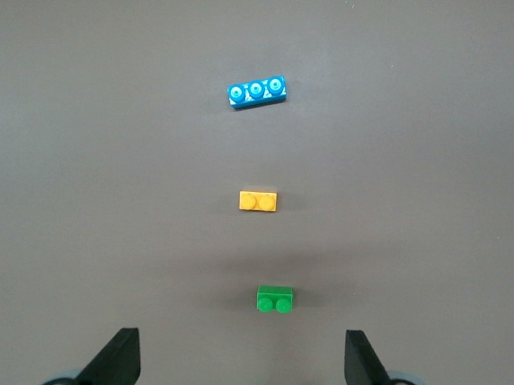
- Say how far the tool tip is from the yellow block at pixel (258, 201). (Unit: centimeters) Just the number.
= 43.6
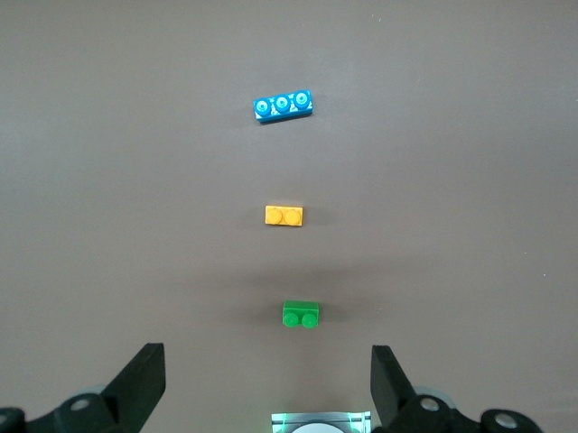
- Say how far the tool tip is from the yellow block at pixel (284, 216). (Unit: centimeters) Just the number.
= 43.6
